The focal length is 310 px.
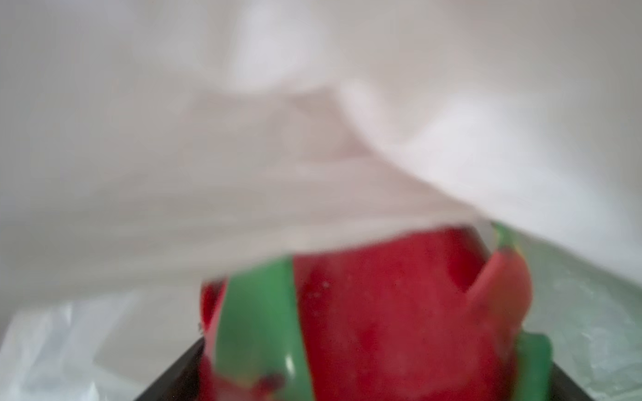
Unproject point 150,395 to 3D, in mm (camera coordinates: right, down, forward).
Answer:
(-37, 41, 79)

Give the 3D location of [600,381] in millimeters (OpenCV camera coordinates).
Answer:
(128, 78, 131)

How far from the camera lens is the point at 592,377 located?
0.435 feet

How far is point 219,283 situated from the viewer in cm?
6.9

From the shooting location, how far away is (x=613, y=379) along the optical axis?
0.420 ft

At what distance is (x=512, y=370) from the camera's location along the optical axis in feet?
0.22

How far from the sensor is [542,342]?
0.237 feet

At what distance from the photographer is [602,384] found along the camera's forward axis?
13.0 centimetres

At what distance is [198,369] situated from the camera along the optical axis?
0.291ft

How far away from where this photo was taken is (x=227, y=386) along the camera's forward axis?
2.52 inches

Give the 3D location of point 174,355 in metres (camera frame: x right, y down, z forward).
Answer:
(-0.096, 0.096, 0.232)

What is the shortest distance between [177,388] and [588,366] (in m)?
0.17

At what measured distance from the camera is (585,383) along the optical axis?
0.439ft
